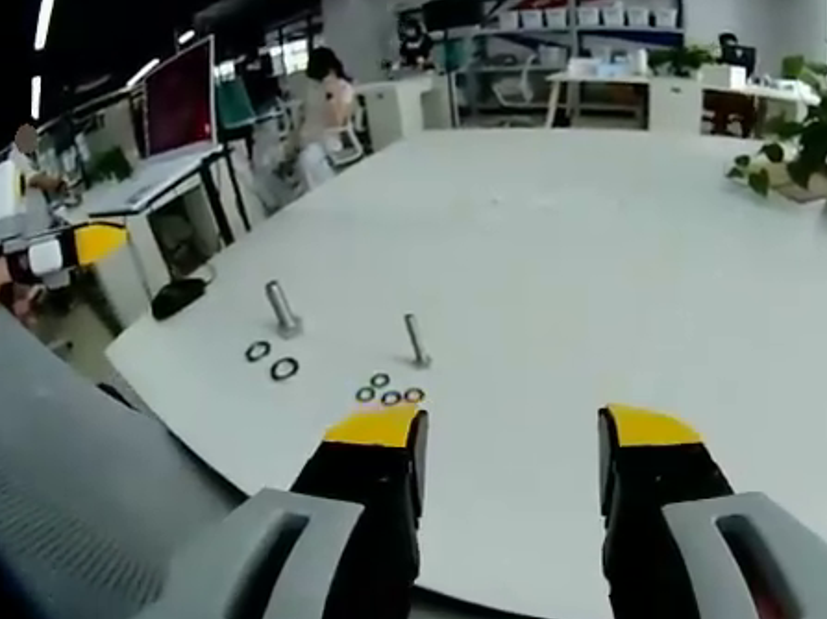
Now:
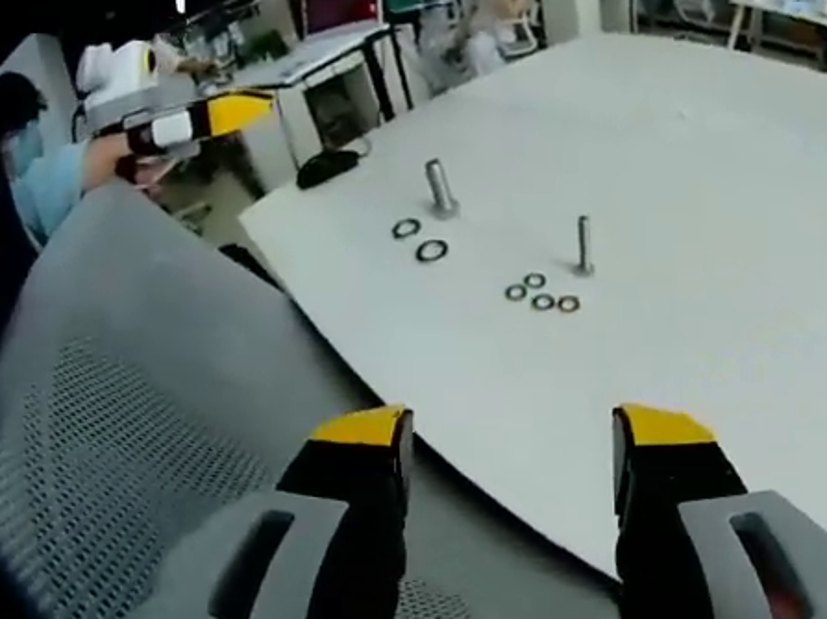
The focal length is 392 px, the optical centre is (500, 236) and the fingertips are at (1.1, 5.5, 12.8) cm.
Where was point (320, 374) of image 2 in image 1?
[210, 499]
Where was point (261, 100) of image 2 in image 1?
[118, 230]
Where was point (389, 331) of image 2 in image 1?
[260, 449]
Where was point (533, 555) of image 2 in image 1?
[452, 618]
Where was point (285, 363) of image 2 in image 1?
[174, 490]
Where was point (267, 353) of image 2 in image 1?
[158, 482]
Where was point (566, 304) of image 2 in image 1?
[412, 396]
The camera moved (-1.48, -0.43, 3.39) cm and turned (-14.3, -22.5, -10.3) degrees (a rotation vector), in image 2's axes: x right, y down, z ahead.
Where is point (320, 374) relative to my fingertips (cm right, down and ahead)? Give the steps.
Match in image 1: (210, 499)
Lens distortion: too large to triangulate
Depth by eye ≈ 30.9 cm
Right of the camera ≈ -16.1 cm
Down from the camera ≈ 12.4 cm
From the fingertips = (right, down, depth) - fingertips = (-16.1, 12.4, 30.9) - (1.1, 5.5, 12.8) = (-17.2, 6.9, 18.1) cm
Between the fingers? no
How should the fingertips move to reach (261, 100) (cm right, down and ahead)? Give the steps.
Match in image 1: (118, 230)
Lens distortion: too large to triangulate
Depth by eye ≈ 23.9 cm
Right of the camera ≈ -17.8 cm
Down from the camera ≈ -10.1 cm
From the fingertips = (right, down, depth) - fingertips = (-17.8, -10.1, 23.9) - (1.1, 5.5, 12.8) = (-18.9, -15.6, 11.1) cm
Between the fingers? no
